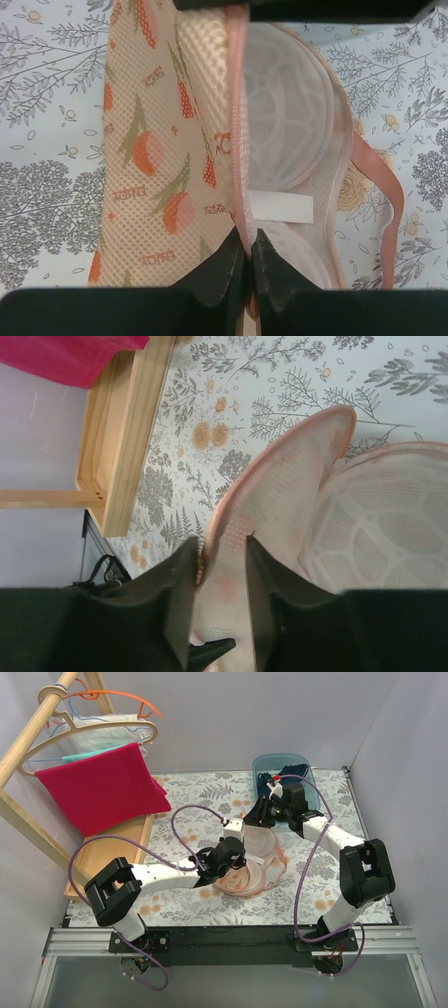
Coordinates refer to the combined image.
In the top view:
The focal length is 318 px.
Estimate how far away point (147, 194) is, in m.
0.210
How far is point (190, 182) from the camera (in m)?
0.208
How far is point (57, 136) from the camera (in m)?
0.227
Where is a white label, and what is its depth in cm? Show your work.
Position in the image: (278, 208)
Edges: (279, 221), (280, 192)
Span in the image = sqrt((280 - 279)**2 + (221 - 192)**2) = 29 px
Real span ~ 2.3 cm
Distance = focal length * real span / span in the image = 318 * 2.3 / 29 = 25.2 cm
